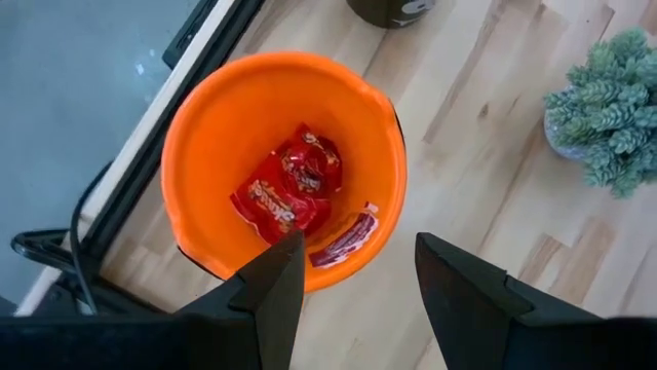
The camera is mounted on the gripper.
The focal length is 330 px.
Prompt: Tell me the width of the red candy in the real world.
Response: 4.2 inches

Prompt: how far away is the round orange plastic bucket from the camera in this shot
Response: 10.3 inches

Prompt: What's the depth of the red candy in this frame?
Response: 11.8 inches

